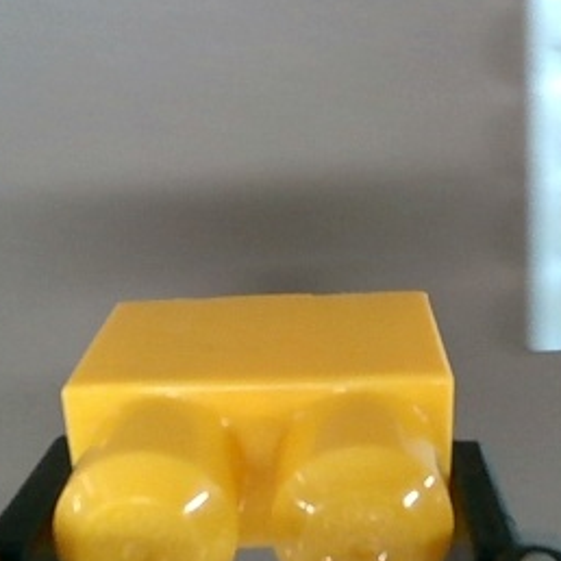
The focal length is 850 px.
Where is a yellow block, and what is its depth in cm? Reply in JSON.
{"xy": [251, 420], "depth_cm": 13.7}
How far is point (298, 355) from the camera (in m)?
0.145
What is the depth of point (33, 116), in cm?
25.9
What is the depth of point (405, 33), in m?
0.276
